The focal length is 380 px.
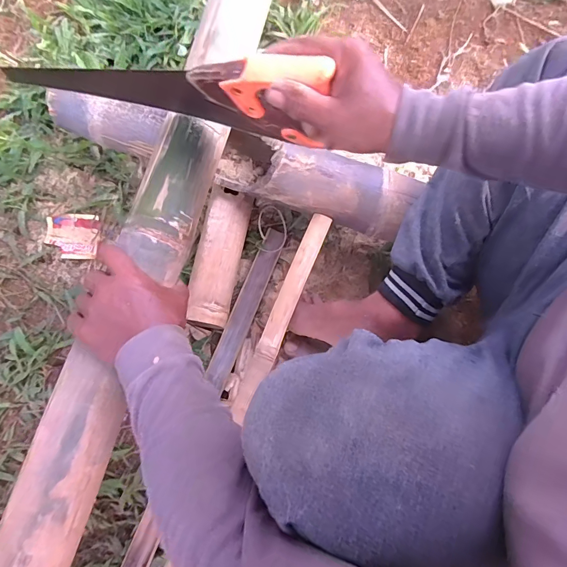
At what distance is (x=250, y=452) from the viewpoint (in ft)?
0.747

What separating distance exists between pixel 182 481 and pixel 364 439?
136mm

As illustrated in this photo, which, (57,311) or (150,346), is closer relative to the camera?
(150,346)

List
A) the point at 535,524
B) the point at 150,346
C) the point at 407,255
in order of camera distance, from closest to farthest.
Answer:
1. the point at 535,524
2. the point at 150,346
3. the point at 407,255

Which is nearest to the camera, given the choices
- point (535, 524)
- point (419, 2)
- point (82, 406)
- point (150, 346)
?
point (535, 524)

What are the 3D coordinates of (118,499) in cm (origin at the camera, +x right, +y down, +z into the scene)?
(-24.1, 31.4, 55.9)

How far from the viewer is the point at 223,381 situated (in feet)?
1.965

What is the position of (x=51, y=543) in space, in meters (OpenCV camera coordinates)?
(-0.237, 0.266, 0.392)

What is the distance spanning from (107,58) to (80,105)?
22.9 centimetres

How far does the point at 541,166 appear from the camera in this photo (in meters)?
0.306

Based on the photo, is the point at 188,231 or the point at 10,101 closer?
the point at 188,231

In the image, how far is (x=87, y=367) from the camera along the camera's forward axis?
15.72 inches

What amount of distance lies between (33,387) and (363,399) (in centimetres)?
58.8

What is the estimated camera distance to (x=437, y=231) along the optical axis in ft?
1.544

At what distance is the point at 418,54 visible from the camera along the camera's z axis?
2.432ft

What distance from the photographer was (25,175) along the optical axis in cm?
66.2

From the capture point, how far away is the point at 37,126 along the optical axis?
683 mm

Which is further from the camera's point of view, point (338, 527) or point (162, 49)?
point (162, 49)

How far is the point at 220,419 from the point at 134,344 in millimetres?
118

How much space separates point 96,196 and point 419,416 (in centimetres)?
63.6

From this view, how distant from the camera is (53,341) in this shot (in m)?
0.593

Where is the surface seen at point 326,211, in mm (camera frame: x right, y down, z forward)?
(63, -105, 555)

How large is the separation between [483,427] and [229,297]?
423 millimetres
